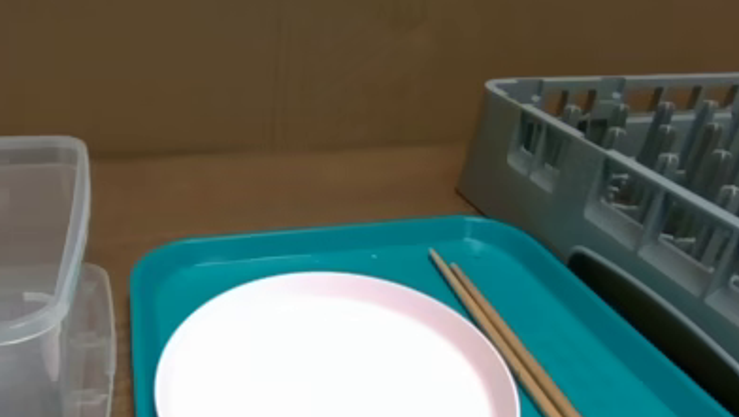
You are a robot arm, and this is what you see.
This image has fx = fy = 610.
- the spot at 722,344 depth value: 360 mm.
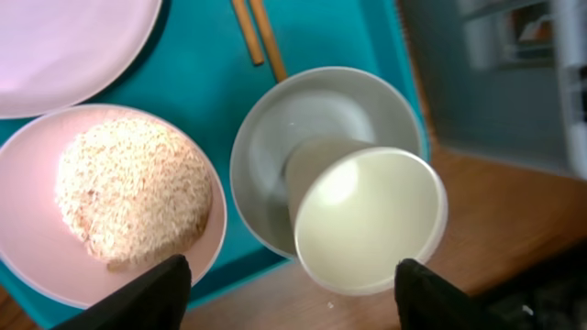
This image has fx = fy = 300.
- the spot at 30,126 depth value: 141 mm.
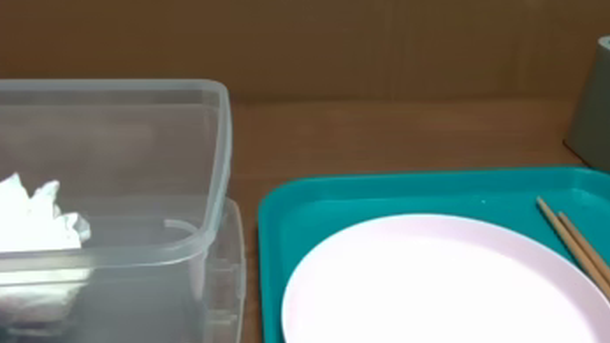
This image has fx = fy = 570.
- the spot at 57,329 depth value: 242 mm.
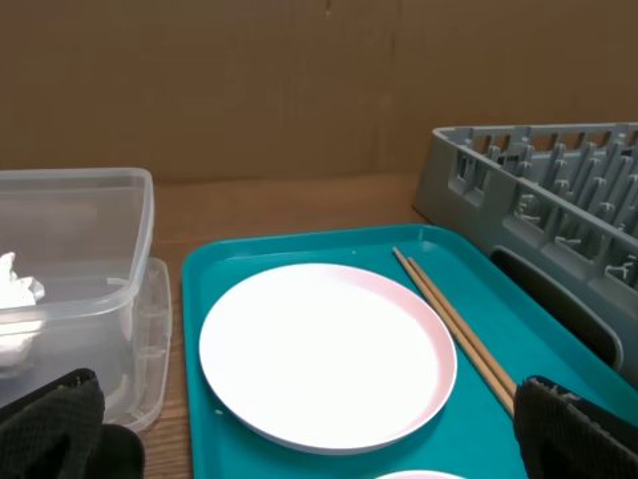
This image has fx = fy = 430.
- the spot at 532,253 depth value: 405 mm.
